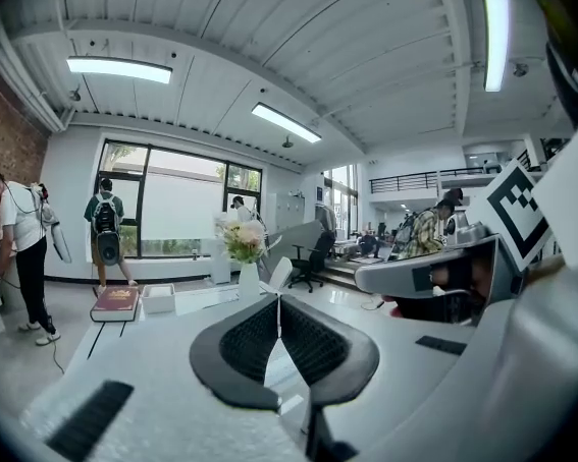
### Between the surface at column 149, row 253 and the surface at column 283, row 246, how far is it?
8.6 feet or so.

### From where this photo was taken, how far away is the surface at column 324, row 104?
Its depth is about 5.8 feet.

### How far back from the lens is the surface at column 149, row 253?
Roughly 7.3 feet.

